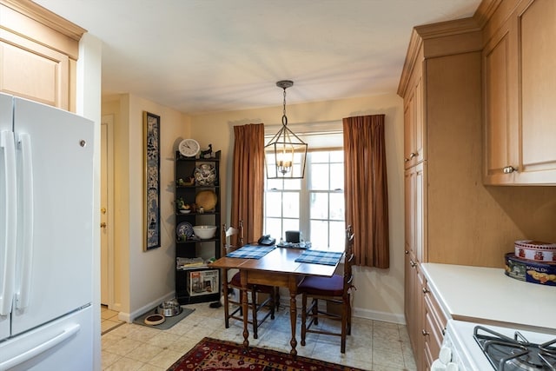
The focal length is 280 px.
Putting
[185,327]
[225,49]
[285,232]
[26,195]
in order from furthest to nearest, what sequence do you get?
[285,232], [185,327], [225,49], [26,195]

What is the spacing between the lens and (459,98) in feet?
5.71

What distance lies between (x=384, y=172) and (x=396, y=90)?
0.86m

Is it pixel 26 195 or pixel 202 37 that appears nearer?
pixel 26 195

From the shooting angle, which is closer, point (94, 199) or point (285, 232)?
point (94, 199)

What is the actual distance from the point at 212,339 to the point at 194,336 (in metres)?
0.20

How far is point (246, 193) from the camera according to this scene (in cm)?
350

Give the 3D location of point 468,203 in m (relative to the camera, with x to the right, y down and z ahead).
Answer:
(1.19, 0.11, 1.74)

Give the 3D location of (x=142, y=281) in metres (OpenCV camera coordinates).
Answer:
(-1.55, 1.09, 3.20)

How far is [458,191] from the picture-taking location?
1.76m

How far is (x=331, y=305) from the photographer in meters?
3.07

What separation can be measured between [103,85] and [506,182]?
11.0ft

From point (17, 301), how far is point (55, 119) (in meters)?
0.85

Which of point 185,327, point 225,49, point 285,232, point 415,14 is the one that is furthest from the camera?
point 285,232

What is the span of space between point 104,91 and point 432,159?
125 inches

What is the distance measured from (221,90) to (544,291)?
2.91 meters

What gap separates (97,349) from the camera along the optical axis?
1.86 metres

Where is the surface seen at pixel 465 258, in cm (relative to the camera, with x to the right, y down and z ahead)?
(118, 46, 175)

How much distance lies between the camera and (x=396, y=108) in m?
3.00

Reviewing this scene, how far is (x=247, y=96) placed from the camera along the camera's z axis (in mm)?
3113

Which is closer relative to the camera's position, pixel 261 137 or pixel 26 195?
pixel 26 195

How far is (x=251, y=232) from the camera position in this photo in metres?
3.47

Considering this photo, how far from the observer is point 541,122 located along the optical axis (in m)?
1.17
